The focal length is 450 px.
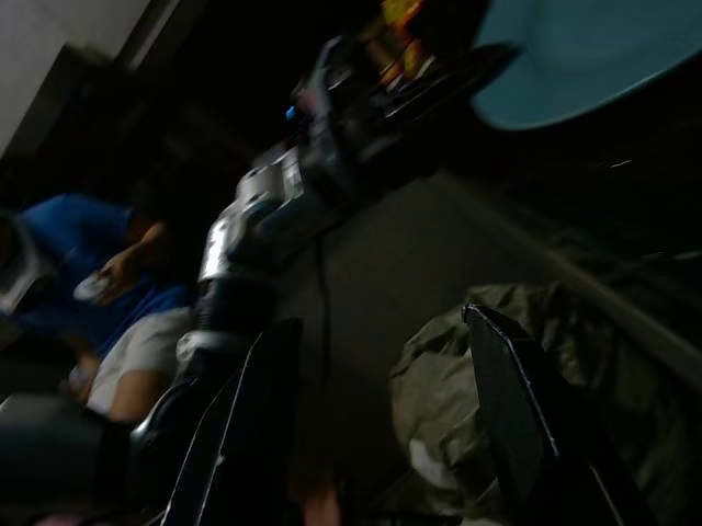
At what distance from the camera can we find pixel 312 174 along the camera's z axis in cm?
26.8

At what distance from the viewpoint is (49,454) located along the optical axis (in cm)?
25.8

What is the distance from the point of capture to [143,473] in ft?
0.85

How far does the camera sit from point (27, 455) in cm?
25.9

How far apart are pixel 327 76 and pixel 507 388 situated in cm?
25.8

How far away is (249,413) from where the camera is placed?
2.90 inches

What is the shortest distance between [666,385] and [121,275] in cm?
113.7

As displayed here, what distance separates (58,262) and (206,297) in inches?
40.19

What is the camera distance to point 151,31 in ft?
3.70

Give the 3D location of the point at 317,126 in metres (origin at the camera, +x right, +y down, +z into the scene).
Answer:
(-0.020, -0.078, 0.274)

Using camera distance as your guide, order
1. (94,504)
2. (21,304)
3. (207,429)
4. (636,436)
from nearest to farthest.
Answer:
1. (207,429)
2. (94,504)
3. (636,436)
4. (21,304)

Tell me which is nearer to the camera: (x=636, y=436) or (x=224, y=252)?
(x=224, y=252)

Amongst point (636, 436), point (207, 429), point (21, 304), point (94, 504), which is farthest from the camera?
point (21, 304)

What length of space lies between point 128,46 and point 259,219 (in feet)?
3.68

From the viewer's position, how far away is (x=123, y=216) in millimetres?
1129

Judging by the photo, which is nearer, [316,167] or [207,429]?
[207,429]

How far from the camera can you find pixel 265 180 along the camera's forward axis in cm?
28.6

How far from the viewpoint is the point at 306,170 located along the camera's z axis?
0.888ft

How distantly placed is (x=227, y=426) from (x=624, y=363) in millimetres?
899

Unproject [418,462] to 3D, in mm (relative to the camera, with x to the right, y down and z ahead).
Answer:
(138, 429, 897)

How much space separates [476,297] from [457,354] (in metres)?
0.15

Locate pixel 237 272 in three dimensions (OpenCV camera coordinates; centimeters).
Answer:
(-7.6, 1.3, 29.8)

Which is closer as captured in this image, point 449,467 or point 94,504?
point 94,504
